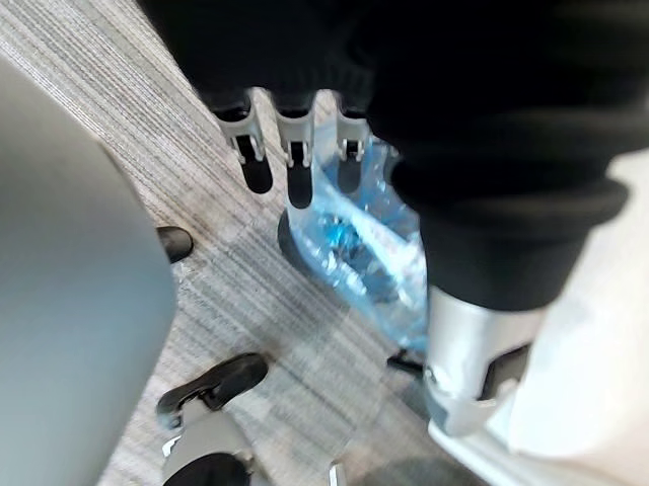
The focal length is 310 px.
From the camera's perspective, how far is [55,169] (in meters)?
0.10

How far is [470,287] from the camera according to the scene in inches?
2.04

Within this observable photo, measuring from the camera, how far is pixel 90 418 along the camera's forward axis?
11.8 cm

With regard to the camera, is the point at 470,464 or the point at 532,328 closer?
the point at 532,328

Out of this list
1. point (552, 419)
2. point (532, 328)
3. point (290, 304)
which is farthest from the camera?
point (290, 304)

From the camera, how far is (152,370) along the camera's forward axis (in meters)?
0.17

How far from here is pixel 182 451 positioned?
355mm

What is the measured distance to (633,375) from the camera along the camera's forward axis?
37.8cm

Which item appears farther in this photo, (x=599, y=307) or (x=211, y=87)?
(x=599, y=307)

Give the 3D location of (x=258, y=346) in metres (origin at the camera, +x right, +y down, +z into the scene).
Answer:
(-0.146, 0.176, 0.570)

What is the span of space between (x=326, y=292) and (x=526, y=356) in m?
0.57

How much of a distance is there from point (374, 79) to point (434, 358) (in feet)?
0.19

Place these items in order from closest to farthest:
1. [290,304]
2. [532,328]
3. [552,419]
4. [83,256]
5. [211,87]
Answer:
[532,328] < [211,87] < [83,256] < [552,419] < [290,304]

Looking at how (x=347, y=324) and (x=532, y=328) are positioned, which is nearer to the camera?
(x=532, y=328)

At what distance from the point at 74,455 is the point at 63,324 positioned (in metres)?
0.06

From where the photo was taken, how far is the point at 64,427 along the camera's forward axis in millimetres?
108

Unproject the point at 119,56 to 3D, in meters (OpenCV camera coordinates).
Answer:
(-0.352, -0.318, 0.491)

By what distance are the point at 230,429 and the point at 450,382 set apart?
0.44m

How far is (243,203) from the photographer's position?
0.56m

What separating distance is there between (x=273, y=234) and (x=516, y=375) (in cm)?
54.6

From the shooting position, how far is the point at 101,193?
0.12 metres

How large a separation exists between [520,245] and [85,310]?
13.7 cm

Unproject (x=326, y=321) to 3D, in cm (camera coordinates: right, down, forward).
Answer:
(-2.1, 14.1, 62.1)
